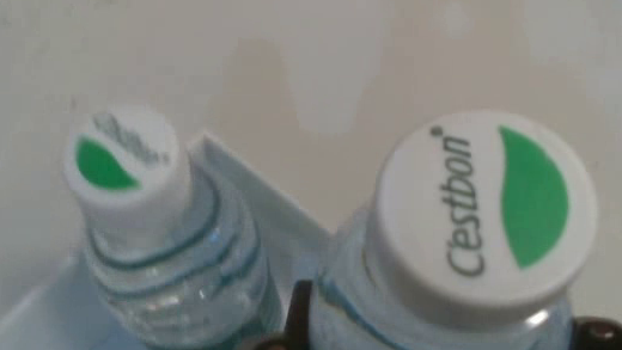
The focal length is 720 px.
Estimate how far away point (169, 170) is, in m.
0.194
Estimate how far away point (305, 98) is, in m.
0.425
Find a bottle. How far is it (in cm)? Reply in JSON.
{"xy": [175, 255], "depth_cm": 22.5}
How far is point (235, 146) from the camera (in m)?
0.415
